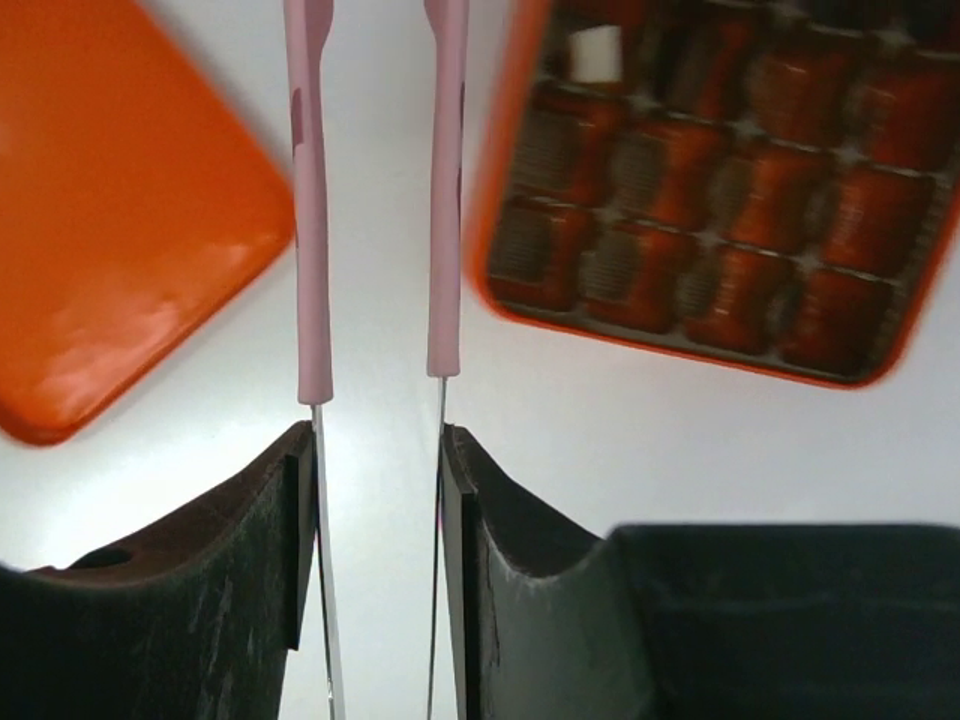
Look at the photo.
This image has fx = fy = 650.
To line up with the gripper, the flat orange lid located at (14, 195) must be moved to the right in this image.
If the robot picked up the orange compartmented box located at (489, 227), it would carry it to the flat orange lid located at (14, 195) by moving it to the left in the frame.
